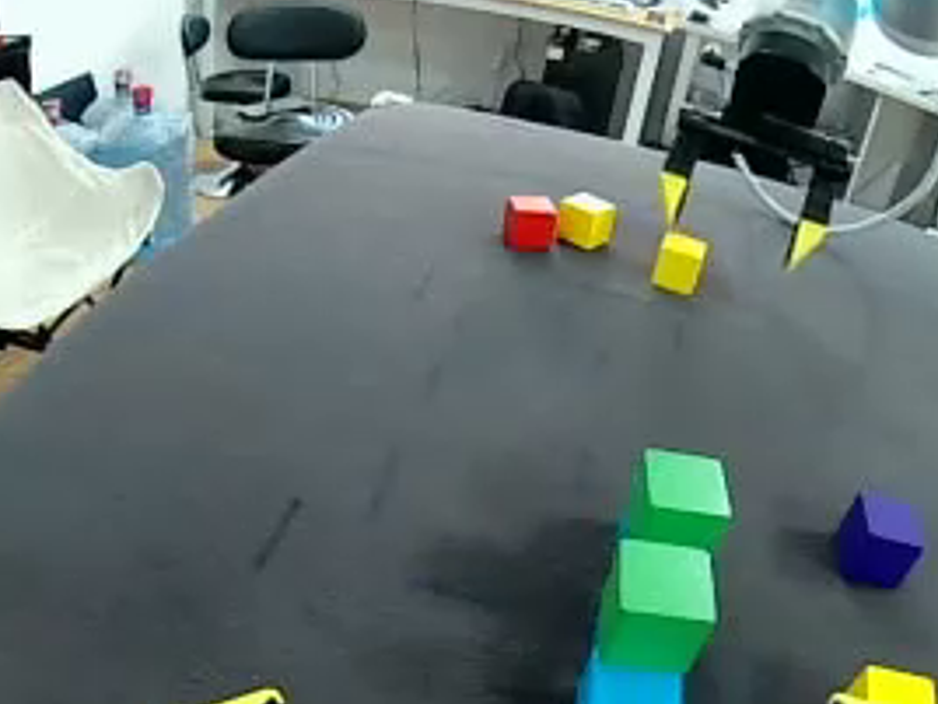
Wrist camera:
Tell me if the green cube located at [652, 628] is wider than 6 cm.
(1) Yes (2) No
(2) No
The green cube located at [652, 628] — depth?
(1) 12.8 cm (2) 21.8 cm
(2) 21.8 cm
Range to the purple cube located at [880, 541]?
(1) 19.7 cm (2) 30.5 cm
(2) 30.5 cm
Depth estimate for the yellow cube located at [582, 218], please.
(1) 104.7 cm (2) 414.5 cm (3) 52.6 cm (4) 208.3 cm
(3) 52.6 cm
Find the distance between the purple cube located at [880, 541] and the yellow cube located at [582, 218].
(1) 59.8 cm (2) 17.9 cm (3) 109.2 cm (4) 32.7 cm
(4) 32.7 cm
